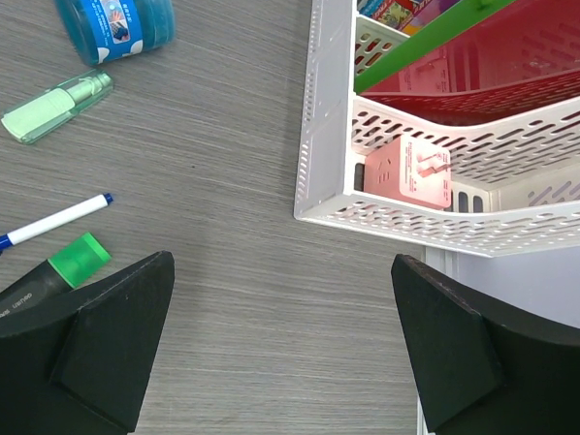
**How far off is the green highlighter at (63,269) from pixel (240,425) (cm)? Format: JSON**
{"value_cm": 17.7}

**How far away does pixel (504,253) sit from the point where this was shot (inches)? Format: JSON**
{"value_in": 16.6}

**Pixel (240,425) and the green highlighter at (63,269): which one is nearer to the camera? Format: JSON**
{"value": "green highlighter at (63,269)"}

